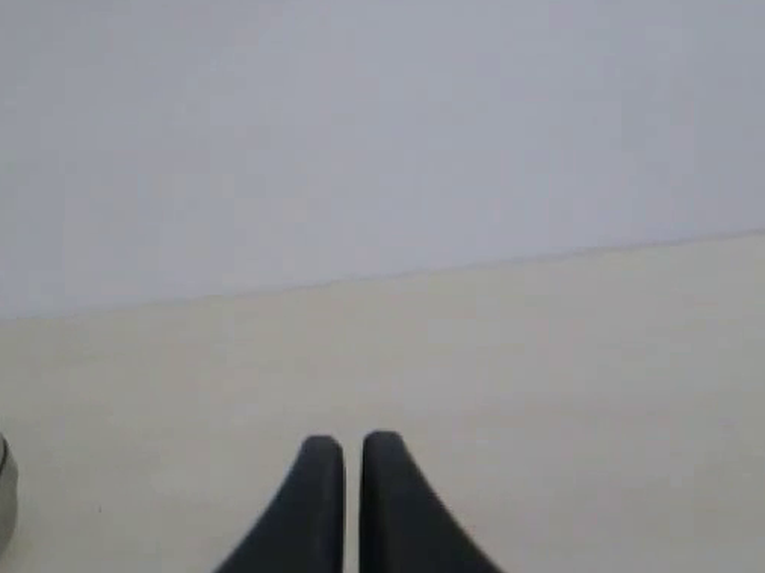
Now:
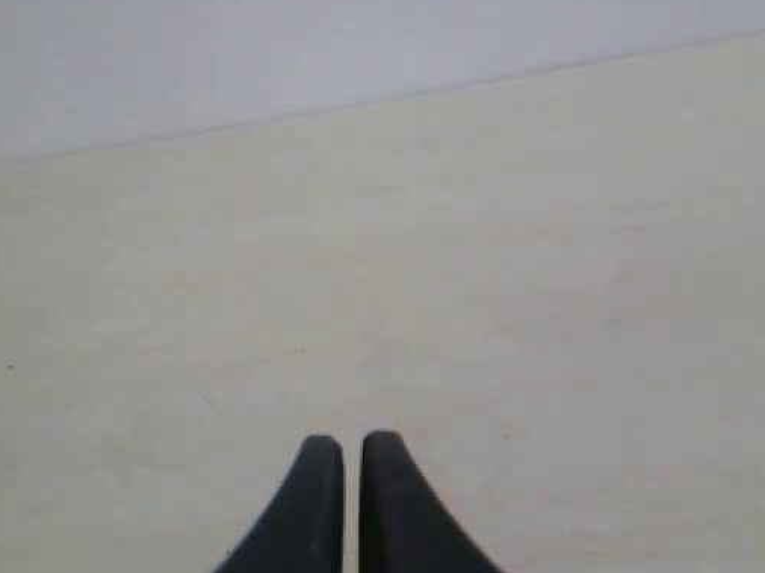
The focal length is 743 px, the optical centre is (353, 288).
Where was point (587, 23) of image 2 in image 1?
[665, 210]
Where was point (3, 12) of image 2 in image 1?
[128, 184]
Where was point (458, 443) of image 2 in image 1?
out of view
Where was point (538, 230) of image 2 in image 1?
[623, 414]
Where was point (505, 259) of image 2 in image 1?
[590, 442]
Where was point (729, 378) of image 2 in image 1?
out of view
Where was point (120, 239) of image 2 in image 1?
[212, 395]
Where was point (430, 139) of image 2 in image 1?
[510, 313]
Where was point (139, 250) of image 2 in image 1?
[230, 407]
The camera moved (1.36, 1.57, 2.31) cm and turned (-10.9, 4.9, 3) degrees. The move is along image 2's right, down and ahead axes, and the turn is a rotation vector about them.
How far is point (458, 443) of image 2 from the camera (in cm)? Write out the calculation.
Match in image 1: out of view, so can't triangulate
Estimated depth: about 33.7 cm
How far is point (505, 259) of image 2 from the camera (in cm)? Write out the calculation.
Match in image 1: (590, 442)
Lens distortion: small
With the camera's turn undone = (590, 442) rotated by (10.9, -4.9, -3) degrees = (522, 286)
Parallax in y = 286 - 259 = 27 px
Pixels from centre = 286 - 288 = -2 px
Depth = (focal length * move down - pixels from centre * move ahead) / parallax = (743 * 1.57 - (-2) * 2.31) / 27 = (1166.51 - (-4.62)) / 27 = 1171.13 / 27 = 43.4 cm
